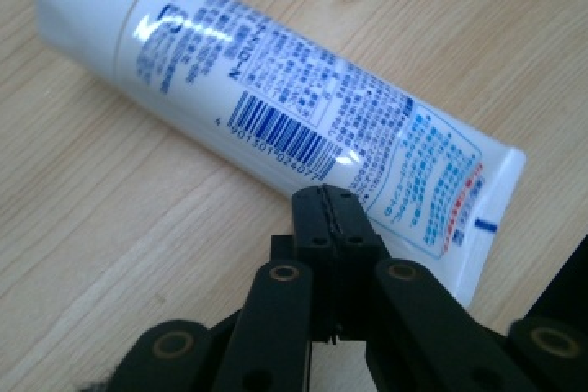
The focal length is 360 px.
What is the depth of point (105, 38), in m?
0.10
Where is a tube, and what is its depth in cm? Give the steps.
Position in the image: (306, 105)
Opposite edges: (244, 168), (319, 46)
Apparent span = √((319 − 244)² + (168 − 46)²) = 143 px
Actual span ≈ 4.4 cm
Distance from the camera = focal length × actual span ÷ apparent span = 360 × 4.4 ÷ 143 = 11.1 cm
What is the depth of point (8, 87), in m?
0.12
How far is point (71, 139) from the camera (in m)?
0.12
